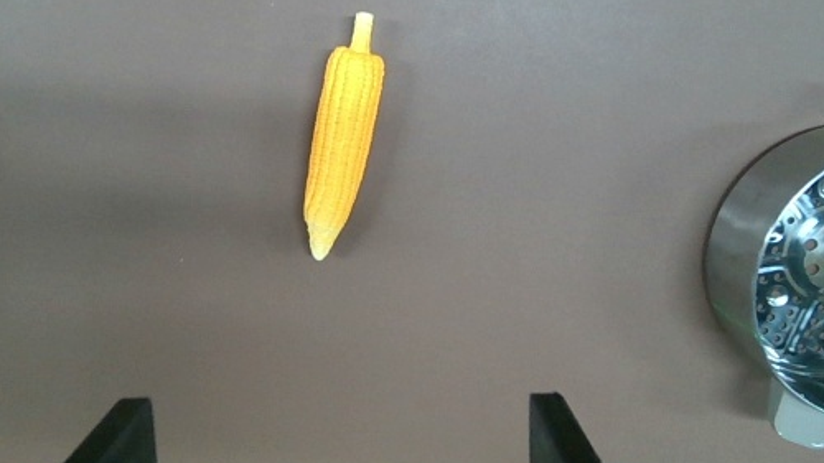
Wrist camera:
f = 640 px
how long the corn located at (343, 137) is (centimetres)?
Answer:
It's 21.1 centimetres long.
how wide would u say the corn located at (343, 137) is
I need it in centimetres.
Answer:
Around 4.8 centimetres, I'd say.
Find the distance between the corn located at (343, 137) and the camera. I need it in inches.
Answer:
I'd estimate 20.2 inches.
